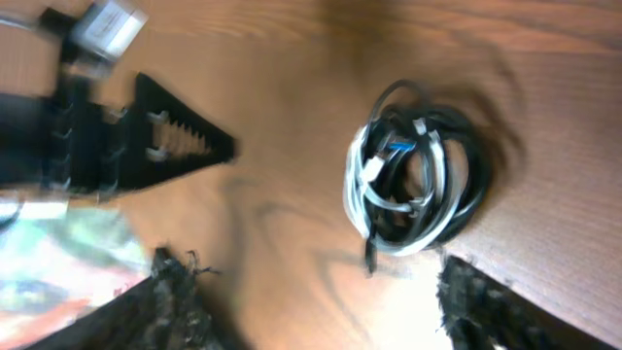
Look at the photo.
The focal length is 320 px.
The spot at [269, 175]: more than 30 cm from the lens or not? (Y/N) Y.
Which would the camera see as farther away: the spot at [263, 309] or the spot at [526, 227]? Checking the spot at [263, 309] against the spot at [526, 227], the farther from the camera turns out to be the spot at [263, 309].
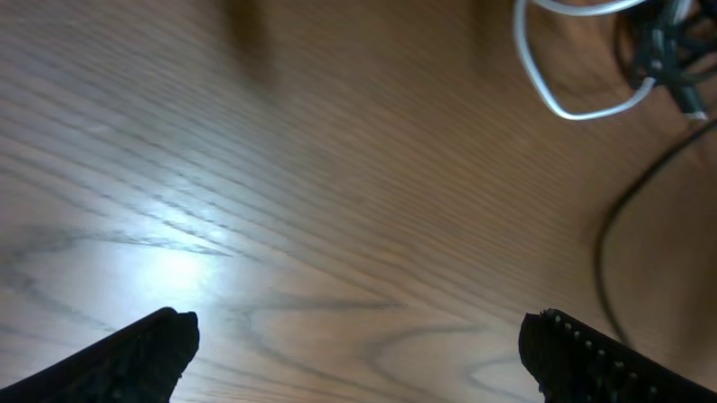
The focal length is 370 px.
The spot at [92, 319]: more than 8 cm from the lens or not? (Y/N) Y.
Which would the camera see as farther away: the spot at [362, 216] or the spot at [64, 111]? Checking the spot at [362, 216] against the spot at [64, 111], the farther from the camera turns out to be the spot at [362, 216].
